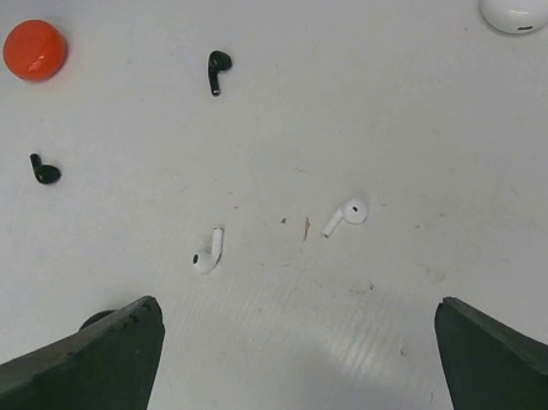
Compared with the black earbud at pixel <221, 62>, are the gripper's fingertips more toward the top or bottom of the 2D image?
bottom
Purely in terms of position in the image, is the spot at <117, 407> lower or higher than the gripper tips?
lower
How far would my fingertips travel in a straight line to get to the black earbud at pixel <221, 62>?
261mm
